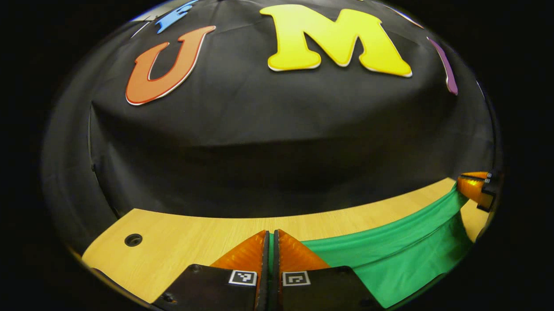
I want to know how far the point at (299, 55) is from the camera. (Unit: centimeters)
22.0 centimeters.
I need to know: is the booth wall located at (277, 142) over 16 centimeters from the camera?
Yes.
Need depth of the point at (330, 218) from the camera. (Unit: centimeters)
23.9 centimeters.
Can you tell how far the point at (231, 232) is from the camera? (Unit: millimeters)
224 millimeters.
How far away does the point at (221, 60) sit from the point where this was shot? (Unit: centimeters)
21.6 centimeters.
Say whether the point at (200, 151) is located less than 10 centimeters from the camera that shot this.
No.
